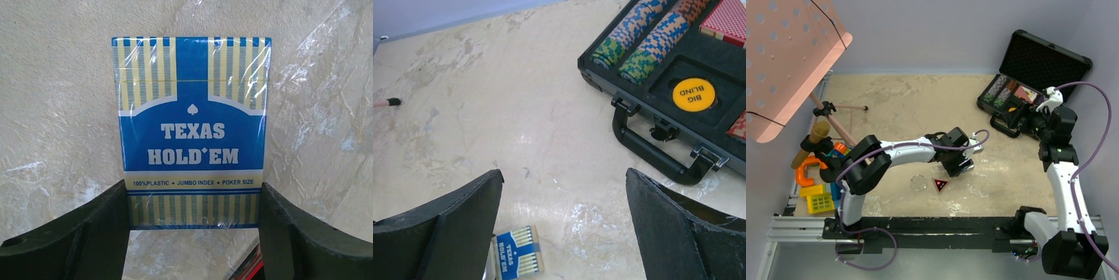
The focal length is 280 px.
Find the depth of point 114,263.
11.2 centimeters
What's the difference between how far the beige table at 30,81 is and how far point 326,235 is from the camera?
6.5 centimeters
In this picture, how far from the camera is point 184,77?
11.5 centimeters
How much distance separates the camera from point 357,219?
15.8 centimeters
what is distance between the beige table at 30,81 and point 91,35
3.8 centimeters
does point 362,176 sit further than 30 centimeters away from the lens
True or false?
false
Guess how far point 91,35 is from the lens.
13.1 centimeters
